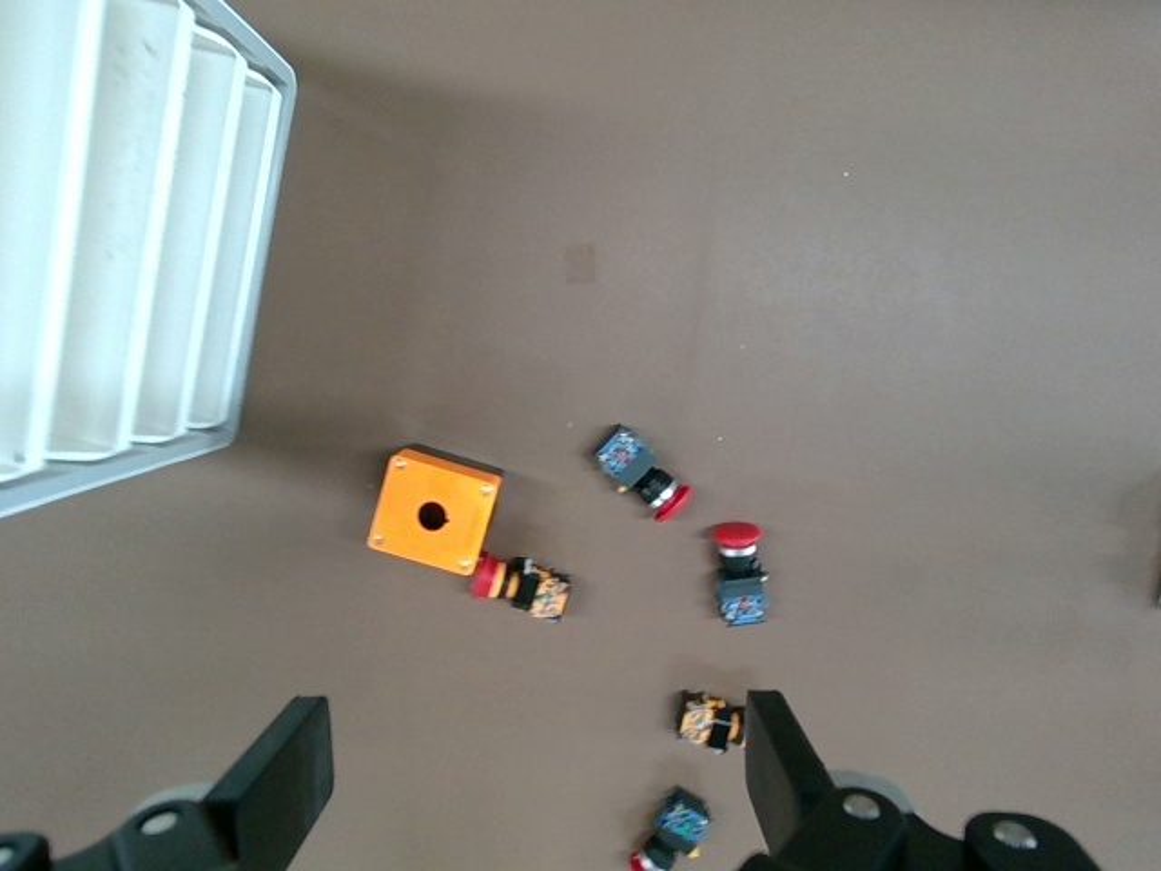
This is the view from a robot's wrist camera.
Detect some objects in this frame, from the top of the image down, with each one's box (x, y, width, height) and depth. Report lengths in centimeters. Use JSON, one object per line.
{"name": "white plastic tray", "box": [0, 0, 103, 481], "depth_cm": 31.6}
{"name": "white plastic tray", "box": [47, 0, 147, 461], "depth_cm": 37.0}
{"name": "white plastic tray", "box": [132, 29, 115, 414], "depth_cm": 43.9}
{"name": "white plastic tray", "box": [189, 73, 92, 355], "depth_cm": 49.8}
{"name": "orange square block", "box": [368, 448, 134, 127], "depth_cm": 51.5}

